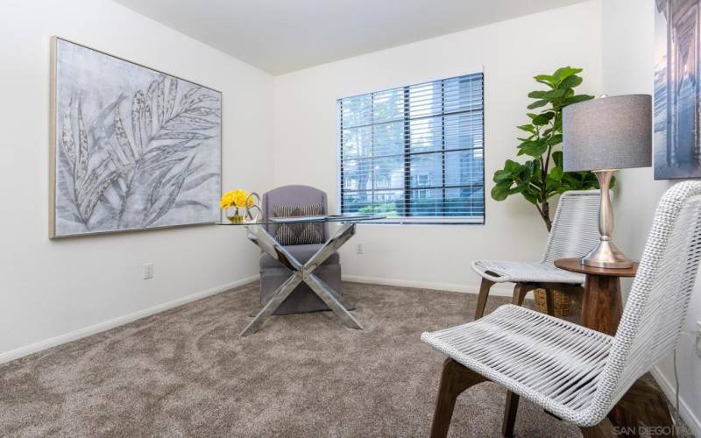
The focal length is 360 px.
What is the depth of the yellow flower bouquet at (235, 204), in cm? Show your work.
Endpoints: (219, 204), (255, 204)
Actual size ≈ 24.4 cm
Apparent size = 255 - 219 = 36 px
Depth = focal length × actual size / apparent size = 360 × 24.4 / 36 = 244.0 cm
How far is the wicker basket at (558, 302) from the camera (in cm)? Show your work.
Endpoints: (532, 293), (573, 304)
Actual size ≈ 31.7 cm
Apparent size = √((573 - 532)² + (304 - 293)²) = 42 px
Depth = focal length × actual size / apparent size = 360 × 31.7 / 42 = 271.7 cm
